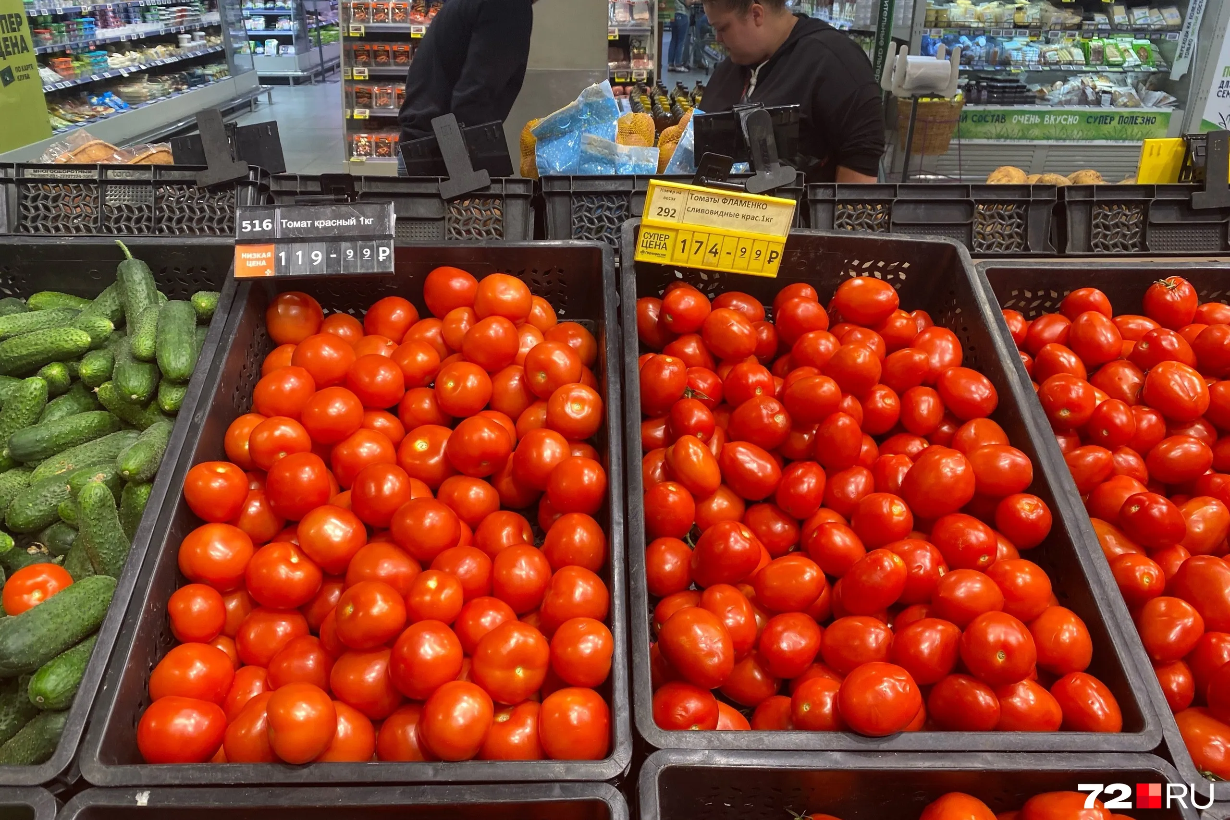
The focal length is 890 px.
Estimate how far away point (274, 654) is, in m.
0.76
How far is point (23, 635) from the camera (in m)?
0.72
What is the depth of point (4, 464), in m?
0.95
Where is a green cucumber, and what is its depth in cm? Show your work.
Position in the image: (60, 435)
Opposite edges: (9, 450), (117, 418)
Apparent size = √((117 - 9)² + (450 - 418)²) = 113 px
Actual size ≈ 11.7 cm
Distance = focal length · actual size / apparent size = 890 · 11.7 / 113 = 92.2 cm
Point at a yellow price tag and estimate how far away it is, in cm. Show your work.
Position in the image: (714, 229)
Opposite edges: (641, 221), (787, 235)
Apparent size = √((787 - 641)² + (235 - 221)²) = 147 px
Actual size ≈ 16.3 cm
Distance = focal length · actual size / apparent size = 890 · 16.3 / 147 = 98.7 cm
